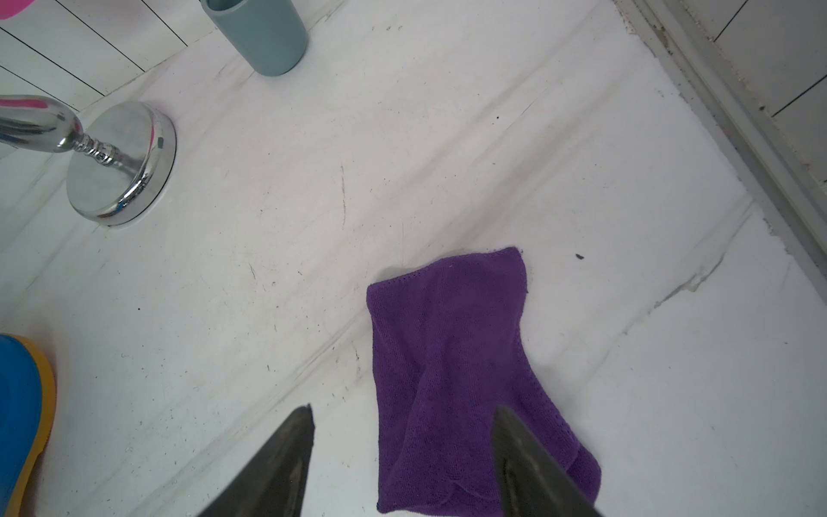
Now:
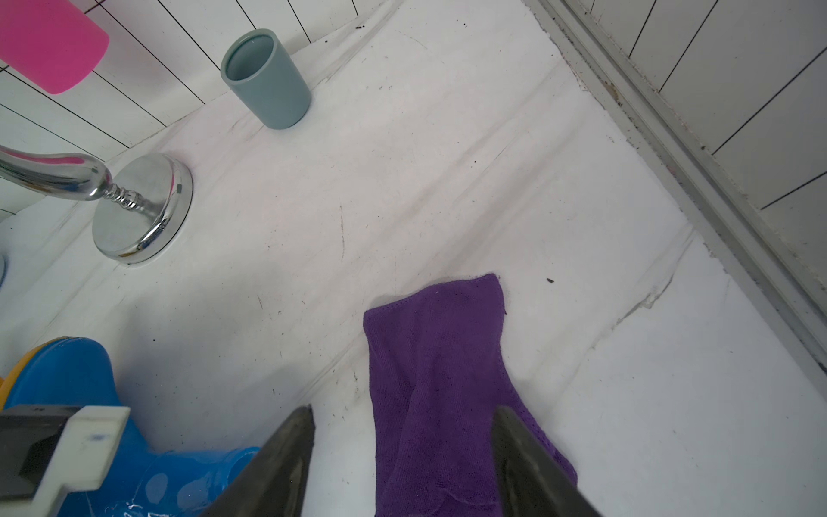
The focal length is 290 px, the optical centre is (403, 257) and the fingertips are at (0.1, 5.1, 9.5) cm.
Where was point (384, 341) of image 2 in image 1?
[390, 319]
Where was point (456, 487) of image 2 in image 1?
[468, 480]
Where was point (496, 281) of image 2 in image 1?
[518, 255]
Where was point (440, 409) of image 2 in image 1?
[452, 395]
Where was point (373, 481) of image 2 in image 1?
[376, 466]
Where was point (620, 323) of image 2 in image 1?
[658, 307]
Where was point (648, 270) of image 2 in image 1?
[694, 248]
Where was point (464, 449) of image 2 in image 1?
[478, 440]
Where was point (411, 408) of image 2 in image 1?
[419, 392]
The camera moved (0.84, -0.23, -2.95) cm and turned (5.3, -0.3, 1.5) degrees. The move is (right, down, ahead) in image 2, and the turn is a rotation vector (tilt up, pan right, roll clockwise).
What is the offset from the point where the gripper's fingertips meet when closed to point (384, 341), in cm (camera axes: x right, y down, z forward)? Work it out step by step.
Match in image 1: (390, 319)
Lens distortion: small
With the camera's turn undone = (390, 319) rotated by (-5.3, 0.3, -1.5) degrees = (393, 348)
Shift in x = 393 - 384 = 9 px, too small to triangulate
Depth by eye: about 24.4 cm
Right of the camera: about -1.6 cm
Down from the camera: about 6.6 cm
Offset = (right, down, depth) - fingertips = (-1.6, 6.6, 24.4) - (0.1, 5.1, 9.5) = (-1.7, 1.5, 14.9) cm
Between the fingers? no
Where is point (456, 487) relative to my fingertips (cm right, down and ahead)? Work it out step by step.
Match in image 1: (468, 480)
Lens distortion: small
With the camera's turn undone = (468, 480) rotated by (-5.3, 0.3, -1.5) degrees = (482, 524)
Shift in y = 524 - 487 = 37 px
Pixels from centre = 524 - 257 = 267 px
Depth = (focal length * move down - pixels from centre * move ahead) / shift = (290 * (-0.23) - 267 * (-2.95)) / 37 = (-66.7 - (-787.65)) / 37 = 720.95 / 37 = 19.5 cm
Right of the camera: about 3.6 cm
Down from the camera: about 14.5 cm
Offset = (right, down, depth) - fingertips = (3.6, 14.5, 19.5) - (0.1, 5.1, 9.5) = (3.5, 9.4, 10.0) cm
Between the fingers? no
